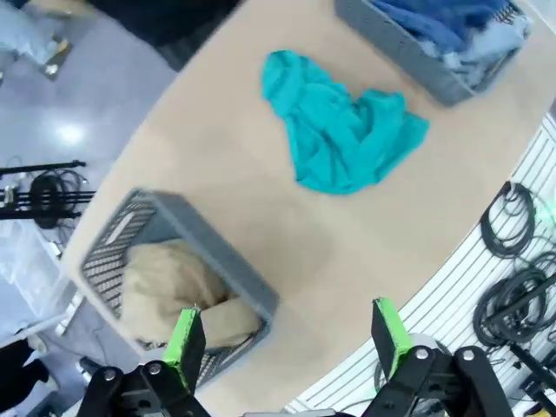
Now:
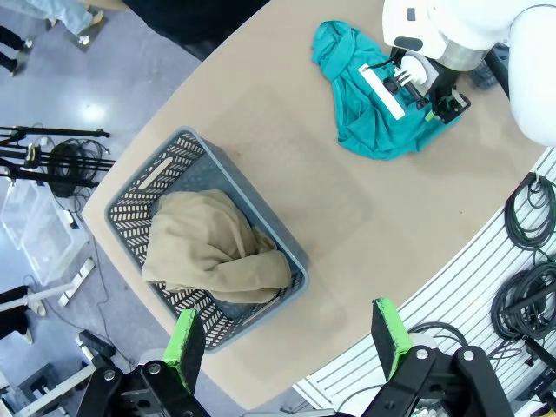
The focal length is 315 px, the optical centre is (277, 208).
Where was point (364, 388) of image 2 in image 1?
[354, 403]
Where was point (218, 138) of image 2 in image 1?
[178, 184]
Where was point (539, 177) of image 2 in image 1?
[514, 185]
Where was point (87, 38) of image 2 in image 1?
[54, 66]
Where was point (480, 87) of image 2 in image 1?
[444, 104]
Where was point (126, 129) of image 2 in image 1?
[102, 157]
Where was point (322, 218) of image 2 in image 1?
[287, 257]
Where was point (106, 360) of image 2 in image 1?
hidden
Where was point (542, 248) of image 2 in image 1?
[522, 255]
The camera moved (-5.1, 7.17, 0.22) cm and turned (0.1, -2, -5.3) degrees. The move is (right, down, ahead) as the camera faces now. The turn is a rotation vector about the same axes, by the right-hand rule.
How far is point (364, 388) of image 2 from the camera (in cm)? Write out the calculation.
In image 1: (354, 403)
Lens distortion: too large to triangulate
Estimated depth: about 68.0 cm
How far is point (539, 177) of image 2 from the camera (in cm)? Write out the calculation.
In image 1: (514, 185)
Lens distortion: too large to triangulate
Estimated depth: about 56.1 cm
